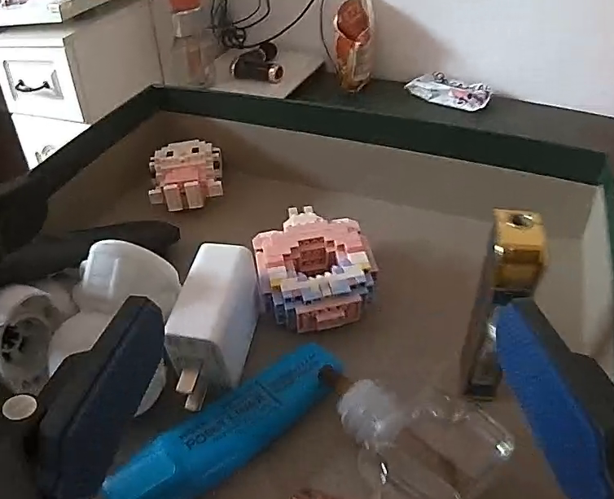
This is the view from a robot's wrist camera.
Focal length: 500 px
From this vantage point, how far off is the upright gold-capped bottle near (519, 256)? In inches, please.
5.4 inches
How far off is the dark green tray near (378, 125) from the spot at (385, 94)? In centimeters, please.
91.2 centimeters
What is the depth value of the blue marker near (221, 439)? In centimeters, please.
16.8 centimeters
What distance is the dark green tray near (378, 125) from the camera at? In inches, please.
10.2 inches
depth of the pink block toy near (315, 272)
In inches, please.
8.8 inches
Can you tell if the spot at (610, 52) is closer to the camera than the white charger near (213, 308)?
no
